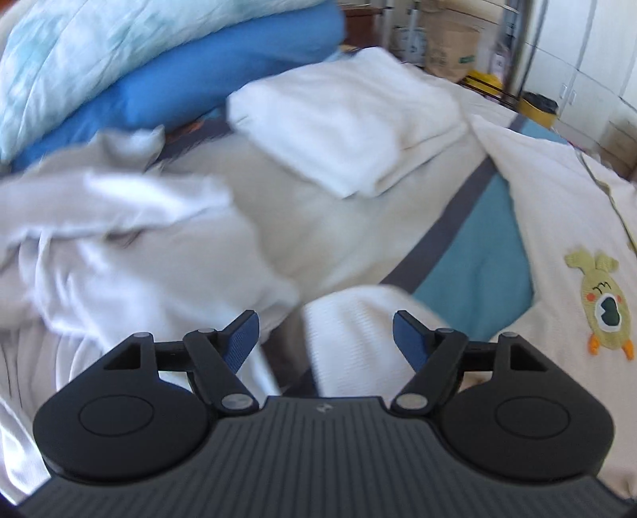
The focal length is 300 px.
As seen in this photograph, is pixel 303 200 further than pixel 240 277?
Yes

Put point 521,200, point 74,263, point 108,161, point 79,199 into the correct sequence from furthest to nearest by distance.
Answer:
point 521,200 > point 108,161 > point 79,199 > point 74,263

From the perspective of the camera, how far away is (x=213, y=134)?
1.276 ft

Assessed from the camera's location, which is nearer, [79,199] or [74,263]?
[74,263]

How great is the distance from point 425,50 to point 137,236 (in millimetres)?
1577

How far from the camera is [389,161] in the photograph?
27.4cm

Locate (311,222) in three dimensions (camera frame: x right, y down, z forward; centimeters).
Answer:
(-1.1, -2.6, 28.9)

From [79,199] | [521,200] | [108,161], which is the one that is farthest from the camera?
[521,200]

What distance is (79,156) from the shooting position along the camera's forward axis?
0.733 ft

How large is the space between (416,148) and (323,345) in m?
0.263

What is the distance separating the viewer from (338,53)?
1.692 ft

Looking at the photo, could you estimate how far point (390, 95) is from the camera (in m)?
0.374

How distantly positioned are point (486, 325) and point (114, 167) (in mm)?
388

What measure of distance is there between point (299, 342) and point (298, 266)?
6.8cm

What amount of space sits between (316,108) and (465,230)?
21.2 centimetres

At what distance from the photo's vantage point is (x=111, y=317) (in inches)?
5.41

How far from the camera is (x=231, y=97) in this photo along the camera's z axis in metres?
0.334

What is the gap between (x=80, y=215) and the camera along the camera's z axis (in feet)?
0.605

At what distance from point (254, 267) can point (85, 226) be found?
0.487ft

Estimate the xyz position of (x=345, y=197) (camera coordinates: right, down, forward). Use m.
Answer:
(0.023, -0.054, 0.306)

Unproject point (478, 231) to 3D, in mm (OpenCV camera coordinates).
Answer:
(172, -20, 297)

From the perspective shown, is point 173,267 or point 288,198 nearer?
point 173,267

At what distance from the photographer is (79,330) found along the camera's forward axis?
0.430 ft
